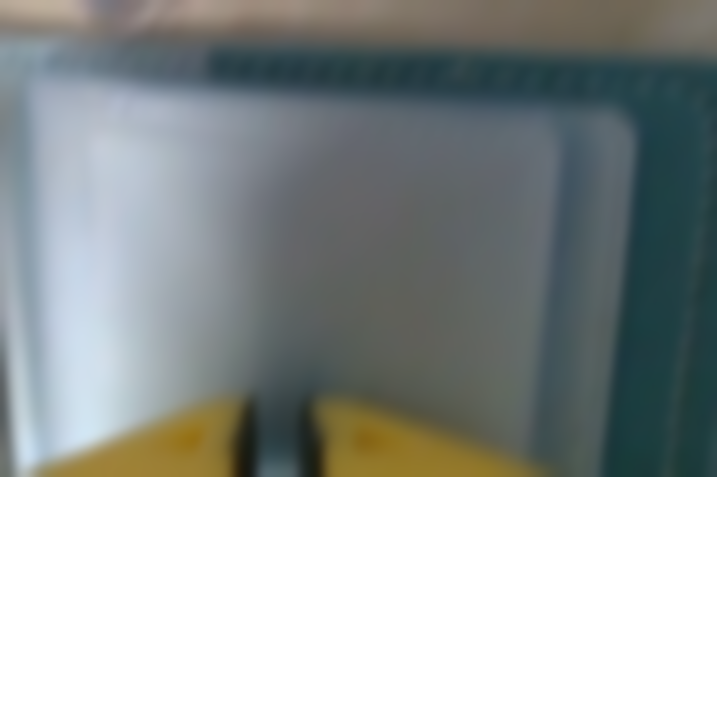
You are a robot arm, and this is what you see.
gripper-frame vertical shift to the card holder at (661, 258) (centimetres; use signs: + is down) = -3
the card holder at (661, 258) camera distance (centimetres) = 8
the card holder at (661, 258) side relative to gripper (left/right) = right
